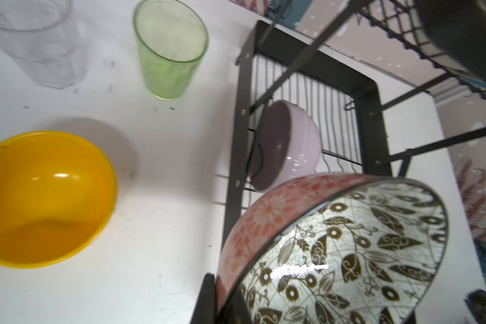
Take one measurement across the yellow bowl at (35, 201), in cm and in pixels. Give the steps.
Physical size: about 10.8 cm
Edge pixels: (9, 138), (62, 259)
Apparent size = sqrt((62 - 9)^2 + (259 - 138)^2) = 132 px
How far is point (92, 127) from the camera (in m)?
0.25
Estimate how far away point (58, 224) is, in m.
0.21
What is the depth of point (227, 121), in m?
0.32
